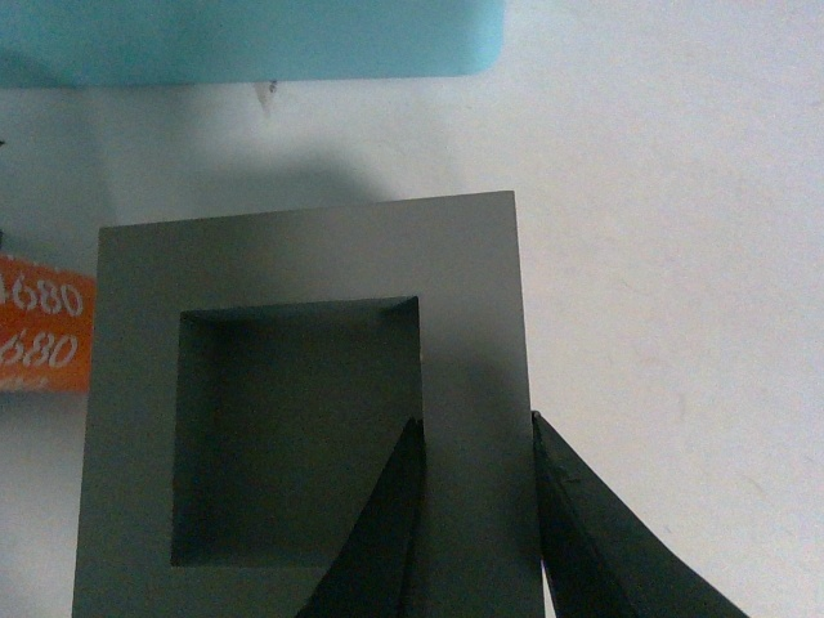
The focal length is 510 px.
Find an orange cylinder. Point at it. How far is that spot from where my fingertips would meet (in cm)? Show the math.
Where the fingertips would meet: at (452, 430), depth ~ 10.0 cm
Orange cylinder: at (46, 303), depth ~ 16.1 cm
Forward = object depth - fingertip depth = 16.1 - 10.0 = 6.1 cm
Right of the fingertips ~ -12.4 cm
Down from the fingertips ~ -2.6 cm
Total distance = sqrt(forward**2 + right**2 + down**2) = sqrt(6.1**2 + (-12.4)**2 + (-2.6)**2) = 14.1 cm
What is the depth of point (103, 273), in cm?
10.5
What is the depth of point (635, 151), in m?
0.191
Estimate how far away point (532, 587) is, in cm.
8.5
